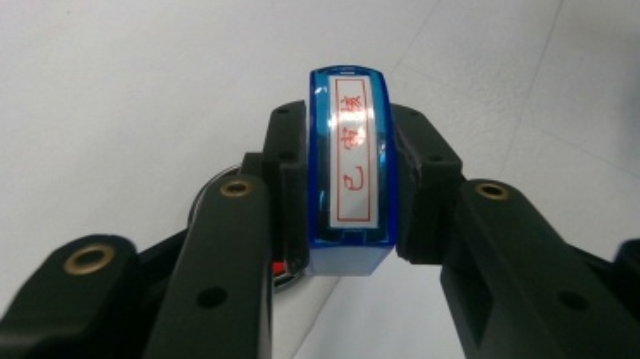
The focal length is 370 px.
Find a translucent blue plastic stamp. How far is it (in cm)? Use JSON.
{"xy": [351, 174], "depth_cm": 9.7}
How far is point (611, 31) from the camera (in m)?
0.314
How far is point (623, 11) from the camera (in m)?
0.331
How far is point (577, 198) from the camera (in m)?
0.225
